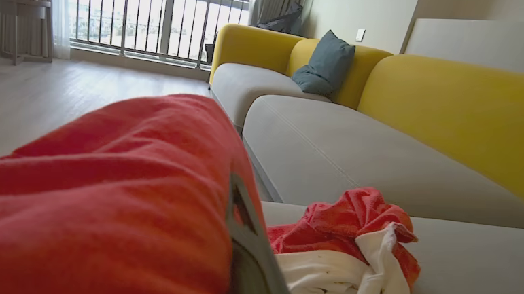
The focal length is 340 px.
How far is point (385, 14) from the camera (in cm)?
218.6
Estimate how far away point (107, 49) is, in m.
3.637
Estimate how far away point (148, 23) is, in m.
3.669
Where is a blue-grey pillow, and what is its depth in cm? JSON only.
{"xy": [330, 63], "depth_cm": 187.1}
